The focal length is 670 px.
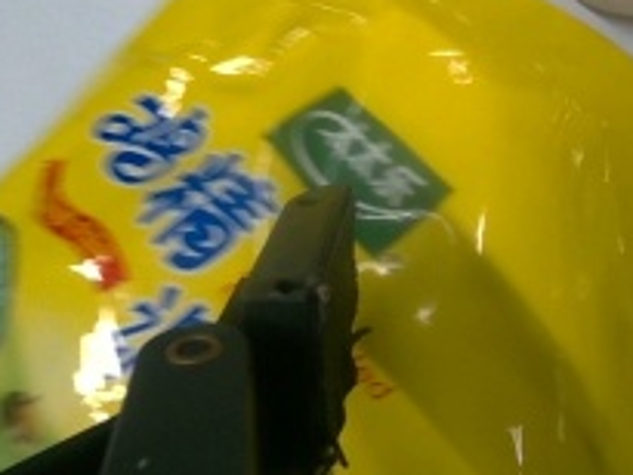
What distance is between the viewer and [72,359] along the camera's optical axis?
0.426 ft

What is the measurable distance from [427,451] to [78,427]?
0.224ft

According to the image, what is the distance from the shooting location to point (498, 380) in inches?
3.27

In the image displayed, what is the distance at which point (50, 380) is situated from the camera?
0.130 metres

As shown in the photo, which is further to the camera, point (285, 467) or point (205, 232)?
point (205, 232)

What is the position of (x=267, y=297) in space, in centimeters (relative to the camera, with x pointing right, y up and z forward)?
(-0.5, -0.6, 7.4)

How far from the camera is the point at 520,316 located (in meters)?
0.084

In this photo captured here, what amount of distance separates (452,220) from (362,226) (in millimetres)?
13

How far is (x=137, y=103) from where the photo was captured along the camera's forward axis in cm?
15.1

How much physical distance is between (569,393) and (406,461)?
22 millimetres

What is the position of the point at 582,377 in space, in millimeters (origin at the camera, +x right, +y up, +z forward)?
(32, -17, 78)

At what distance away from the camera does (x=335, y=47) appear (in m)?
0.138

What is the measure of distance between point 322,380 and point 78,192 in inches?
3.44

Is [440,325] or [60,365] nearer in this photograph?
[440,325]

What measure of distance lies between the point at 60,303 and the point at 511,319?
8.9 centimetres

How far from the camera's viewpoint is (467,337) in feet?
0.282

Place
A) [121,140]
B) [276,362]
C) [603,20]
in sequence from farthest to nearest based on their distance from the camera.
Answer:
[121,140]
[603,20]
[276,362]

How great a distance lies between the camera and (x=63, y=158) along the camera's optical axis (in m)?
0.150

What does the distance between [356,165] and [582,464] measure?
5.4 cm

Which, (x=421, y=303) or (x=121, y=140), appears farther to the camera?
(x=121, y=140)

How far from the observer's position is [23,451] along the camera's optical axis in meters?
0.127

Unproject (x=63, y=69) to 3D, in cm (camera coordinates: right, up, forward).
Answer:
(-6.7, 4.5, 18.7)

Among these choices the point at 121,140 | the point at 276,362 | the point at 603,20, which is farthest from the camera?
the point at 121,140
